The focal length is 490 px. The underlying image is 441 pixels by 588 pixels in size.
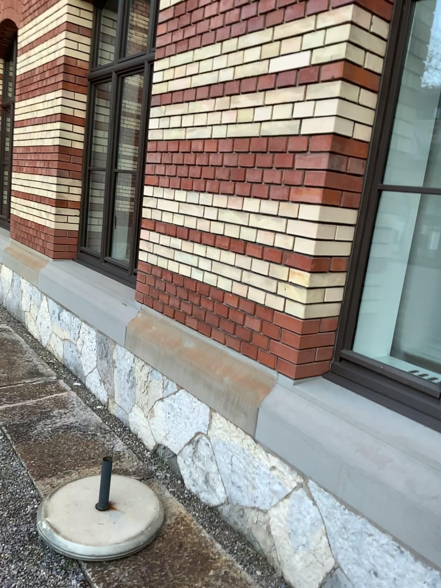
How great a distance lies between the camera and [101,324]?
12.0 feet

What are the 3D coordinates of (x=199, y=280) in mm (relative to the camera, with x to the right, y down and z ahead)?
(-111, -41, 2732)

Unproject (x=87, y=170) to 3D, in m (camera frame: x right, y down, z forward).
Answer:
(-1.29, -1.14, 4.73)

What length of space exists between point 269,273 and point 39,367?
8.41 ft

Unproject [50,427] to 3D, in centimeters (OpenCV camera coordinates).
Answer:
(-109, 90, 312)

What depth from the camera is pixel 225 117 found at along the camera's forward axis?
2.50 meters

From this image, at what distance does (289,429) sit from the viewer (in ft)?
6.79

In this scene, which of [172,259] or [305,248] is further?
[172,259]

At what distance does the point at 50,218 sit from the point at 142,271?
1.90m

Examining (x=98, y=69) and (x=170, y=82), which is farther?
(x=98, y=69)

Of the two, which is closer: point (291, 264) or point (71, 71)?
point (291, 264)

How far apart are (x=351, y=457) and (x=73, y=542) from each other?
125cm

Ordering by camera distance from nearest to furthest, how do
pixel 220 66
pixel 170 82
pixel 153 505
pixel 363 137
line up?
pixel 363 137 → pixel 153 505 → pixel 220 66 → pixel 170 82

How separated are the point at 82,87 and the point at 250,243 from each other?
3054 millimetres

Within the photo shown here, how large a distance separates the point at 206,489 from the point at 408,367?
125 centimetres

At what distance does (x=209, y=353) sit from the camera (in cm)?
260

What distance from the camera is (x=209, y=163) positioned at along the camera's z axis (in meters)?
2.63

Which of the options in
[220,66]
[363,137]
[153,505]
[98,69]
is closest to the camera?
[363,137]

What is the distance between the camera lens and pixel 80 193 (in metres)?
4.76

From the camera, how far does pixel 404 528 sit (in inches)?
64.0

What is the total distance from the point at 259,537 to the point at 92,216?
3.50 m

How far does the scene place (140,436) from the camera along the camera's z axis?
310cm

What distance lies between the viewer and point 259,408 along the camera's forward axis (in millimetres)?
2225
